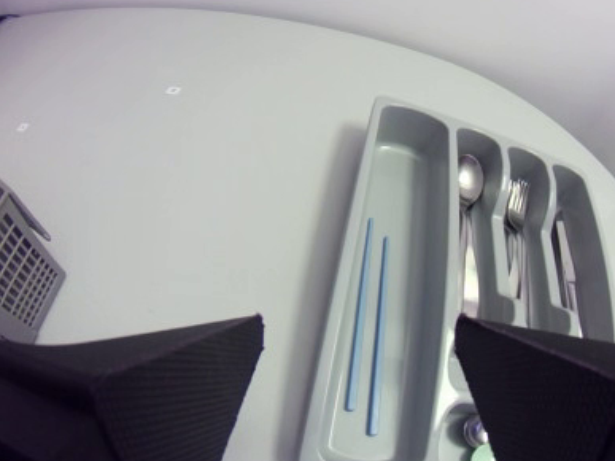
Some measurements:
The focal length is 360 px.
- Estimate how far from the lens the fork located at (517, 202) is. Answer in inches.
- Roughly 14.3 in.
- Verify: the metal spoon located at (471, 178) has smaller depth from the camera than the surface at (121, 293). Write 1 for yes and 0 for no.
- 0
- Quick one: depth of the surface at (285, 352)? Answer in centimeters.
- The surface at (285, 352) sits about 26.8 cm away.
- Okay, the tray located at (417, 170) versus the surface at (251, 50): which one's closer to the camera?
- The tray located at (417, 170).
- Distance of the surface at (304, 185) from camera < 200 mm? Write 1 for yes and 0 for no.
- 0
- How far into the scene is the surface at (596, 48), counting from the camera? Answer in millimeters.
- That's 445 mm.
